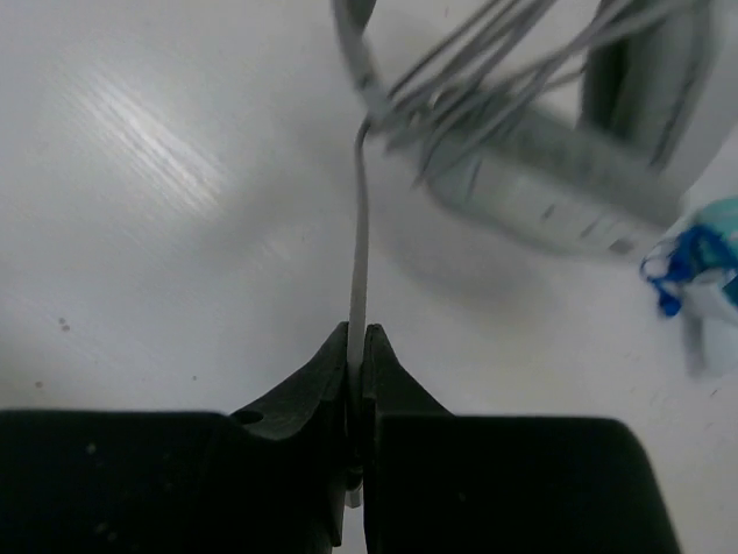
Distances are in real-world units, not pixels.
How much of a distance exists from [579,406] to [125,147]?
0.395 meters

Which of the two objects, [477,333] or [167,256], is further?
[477,333]

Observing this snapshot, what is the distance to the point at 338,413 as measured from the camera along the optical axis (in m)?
0.085

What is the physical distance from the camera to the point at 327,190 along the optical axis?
0.335 m

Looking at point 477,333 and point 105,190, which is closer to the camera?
point 105,190

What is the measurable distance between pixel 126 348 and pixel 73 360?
0.032m

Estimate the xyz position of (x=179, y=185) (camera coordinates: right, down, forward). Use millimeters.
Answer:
(-130, -63, 315)

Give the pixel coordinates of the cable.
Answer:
[359, 232]

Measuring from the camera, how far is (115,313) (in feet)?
1.000

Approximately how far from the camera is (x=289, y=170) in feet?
1.082

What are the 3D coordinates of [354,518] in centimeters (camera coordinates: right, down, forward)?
(-0.2, 3.3, 6.3)

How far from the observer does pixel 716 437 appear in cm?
39.8

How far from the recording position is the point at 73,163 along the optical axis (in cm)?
30.2

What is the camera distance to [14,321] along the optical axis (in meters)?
0.293

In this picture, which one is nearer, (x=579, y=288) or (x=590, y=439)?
(x=590, y=439)

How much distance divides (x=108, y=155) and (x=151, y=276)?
0.282 ft

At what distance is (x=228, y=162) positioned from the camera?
32.2 cm

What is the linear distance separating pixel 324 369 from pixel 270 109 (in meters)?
0.274
